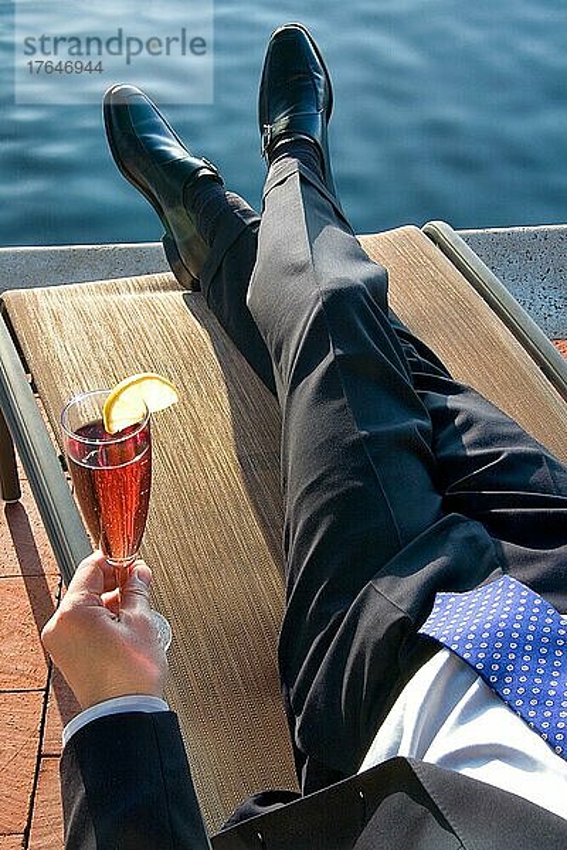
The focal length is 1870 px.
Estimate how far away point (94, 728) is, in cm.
126.2
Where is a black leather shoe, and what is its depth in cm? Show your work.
Position in the image: (158, 173)
Edges: (121, 85), (197, 288)
Size in the image = sqrt((197 - 121)^2 + (288 - 85)^2) = 217 px
Actual size ≈ 26.3 cm
Distance = focal length * actual size / size in the image = 1870 * 26.3 / 217 = 226.6 cm
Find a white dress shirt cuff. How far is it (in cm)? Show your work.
Position in the image: (112, 709)
Edges: (63, 730), (159, 697)
Size in the image = sqrt((159 - 63)^2 + (730 - 697)^2) = 102 px
Actual size ≈ 6.9 cm
Distance = focal length * actual size / size in the image = 1870 * 6.9 / 102 = 126.5 cm
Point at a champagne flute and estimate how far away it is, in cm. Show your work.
Position in the image: (112, 483)
Edges: (87, 393), (166, 648)
Size in the image = sqrt((166 - 87)^2 + (648 - 393)^2) = 267 px
Actual size ≈ 19.8 cm
Distance = focal length * actual size / size in the image = 1870 * 19.8 / 267 = 138.7 cm
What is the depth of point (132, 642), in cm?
127.7
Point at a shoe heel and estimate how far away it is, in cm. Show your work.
Position in the image: (179, 264)
Edges: (163, 234), (194, 291)
Size in the image = sqrt((194 - 163)^2 + (291 - 234)^2) = 65 px
Actual size ≈ 7.4 cm
Distance = focal length * actual size / size in the image = 1870 * 7.4 / 65 = 212.9 cm
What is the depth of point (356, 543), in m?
1.549
